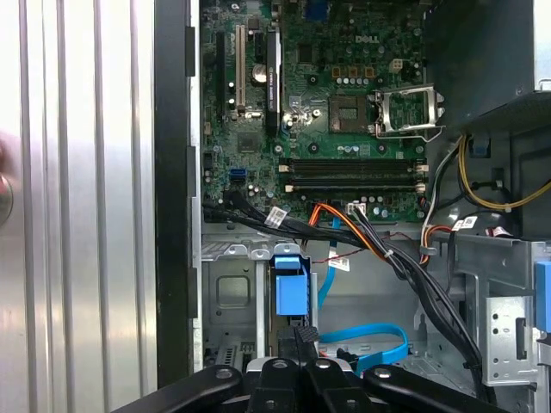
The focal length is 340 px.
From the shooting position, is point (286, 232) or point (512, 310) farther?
point (286, 232)

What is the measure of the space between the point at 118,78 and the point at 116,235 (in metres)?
0.176

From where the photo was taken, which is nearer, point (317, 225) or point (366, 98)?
point (317, 225)

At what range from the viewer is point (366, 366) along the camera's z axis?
19.0 centimetres

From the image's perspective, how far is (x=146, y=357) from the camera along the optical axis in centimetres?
37.9

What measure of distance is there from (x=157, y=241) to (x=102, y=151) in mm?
227

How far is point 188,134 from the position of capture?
21.2cm

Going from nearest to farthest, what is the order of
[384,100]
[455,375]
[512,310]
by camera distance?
1. [512,310]
2. [455,375]
3. [384,100]

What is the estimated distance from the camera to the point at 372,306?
39.2cm

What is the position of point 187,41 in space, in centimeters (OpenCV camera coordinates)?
(-5.4, -10.6, 21.2)

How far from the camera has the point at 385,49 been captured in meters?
0.375

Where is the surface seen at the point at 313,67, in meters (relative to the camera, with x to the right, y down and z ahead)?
(0.044, -0.156, 0.372)

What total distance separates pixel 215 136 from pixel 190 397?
0.303m

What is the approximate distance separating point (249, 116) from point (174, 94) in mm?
166

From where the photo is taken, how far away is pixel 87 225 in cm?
37.7

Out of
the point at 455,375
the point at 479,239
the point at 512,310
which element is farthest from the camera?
the point at 455,375

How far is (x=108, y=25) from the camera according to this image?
38.1 cm

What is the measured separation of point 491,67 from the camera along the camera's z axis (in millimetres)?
281

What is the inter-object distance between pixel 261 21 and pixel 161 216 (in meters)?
0.269

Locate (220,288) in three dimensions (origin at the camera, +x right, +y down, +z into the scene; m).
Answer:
(-0.058, 0.087, 0.378)

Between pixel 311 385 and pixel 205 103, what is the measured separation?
322mm

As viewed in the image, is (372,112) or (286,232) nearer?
(286,232)

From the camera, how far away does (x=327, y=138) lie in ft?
1.221
